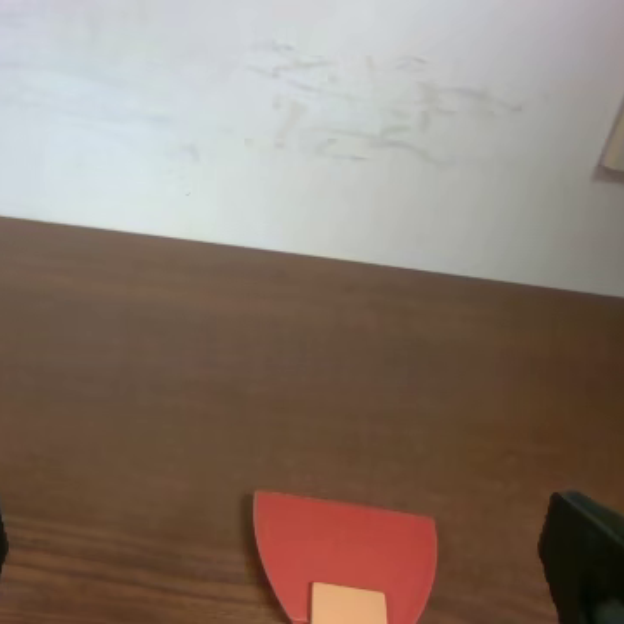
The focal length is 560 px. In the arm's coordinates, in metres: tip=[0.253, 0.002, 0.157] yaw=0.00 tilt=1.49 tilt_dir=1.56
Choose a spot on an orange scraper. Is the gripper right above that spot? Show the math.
Orange scraper: at (347, 553)
Where the gripper would land: below the picture
Error right in the picture ≈ 0.060 m
Error up in the picture ≈ 0.120 m
Picture right, in the arm's axes = (cos(yaw), sin(yaw)) = (cos(0.00), sin(0.00)) = (1.000, 0.000)
Picture up, in the arm's axes = (-sin(yaw), cos(yaw)) = (0.000, 1.000)
Move = error right · picture right + error up · picture up = 0.060 · (1.000, 0.000) + 0.120 · (0.000, 1.000) = (0.060, 0.120) m
New position = tip + move = (0.253, 0.002) + (0.060, 0.120) = (0.313, 0.122) m
Distance to move = √(0.060² + 0.120²) = 0.134 m
Lined up (within 0.02 m)? 0.134 ≥ 0.02, so no
